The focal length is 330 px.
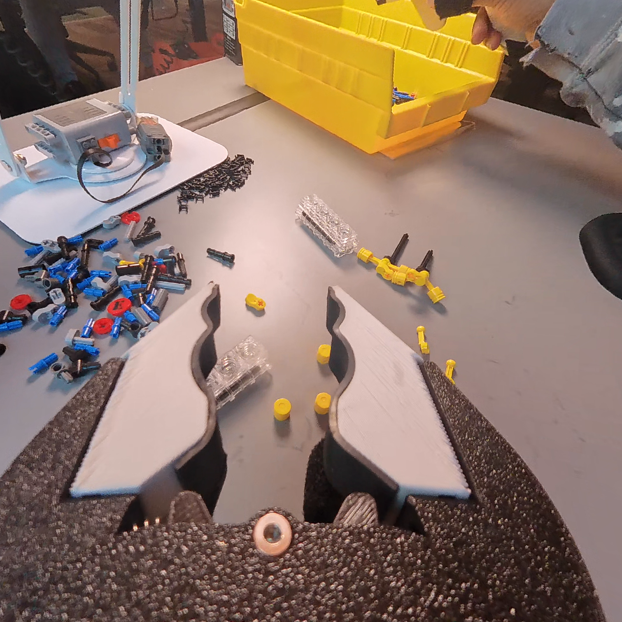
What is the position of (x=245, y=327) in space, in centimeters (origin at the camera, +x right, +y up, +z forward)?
(-4.8, -1.2, 22.9)

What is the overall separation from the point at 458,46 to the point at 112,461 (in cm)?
59.0

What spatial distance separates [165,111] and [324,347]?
1.351 ft

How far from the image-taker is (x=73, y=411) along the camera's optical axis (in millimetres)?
71

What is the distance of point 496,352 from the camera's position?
9.64 inches

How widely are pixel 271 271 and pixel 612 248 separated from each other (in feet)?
0.962

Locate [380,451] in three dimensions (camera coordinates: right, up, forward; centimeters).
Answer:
(1.4, -3.0, 7.0)

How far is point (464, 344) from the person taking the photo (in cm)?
24.6

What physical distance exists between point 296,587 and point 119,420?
0.051 m

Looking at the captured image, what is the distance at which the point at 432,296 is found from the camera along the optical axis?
0.264 meters

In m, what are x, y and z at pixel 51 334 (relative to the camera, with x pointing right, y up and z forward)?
(-0.173, -0.016, 0.202)

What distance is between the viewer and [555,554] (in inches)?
2.21

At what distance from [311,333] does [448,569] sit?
0.614ft

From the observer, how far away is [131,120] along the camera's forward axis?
14.21 inches

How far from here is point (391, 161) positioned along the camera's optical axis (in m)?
0.408

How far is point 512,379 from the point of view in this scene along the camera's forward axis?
23.2 centimetres

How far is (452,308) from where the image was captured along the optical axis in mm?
267

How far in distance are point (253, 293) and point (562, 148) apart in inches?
18.87
